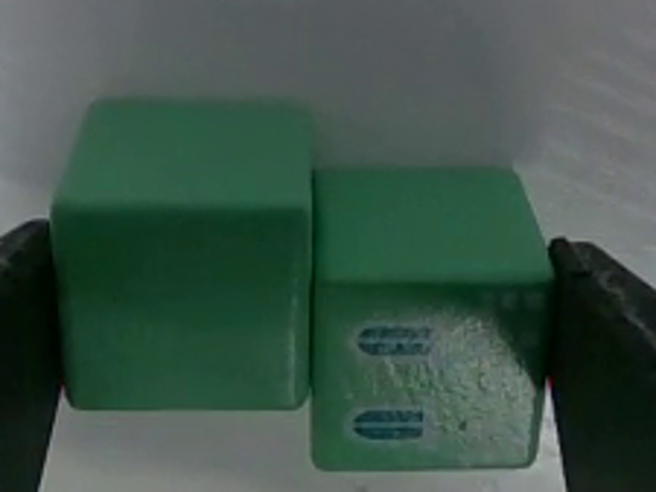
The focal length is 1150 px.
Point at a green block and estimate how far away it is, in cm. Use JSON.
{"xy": [185, 193], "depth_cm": 13.2}
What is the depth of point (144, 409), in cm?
13.9
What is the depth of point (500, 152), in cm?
16.2
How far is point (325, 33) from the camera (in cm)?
15.3
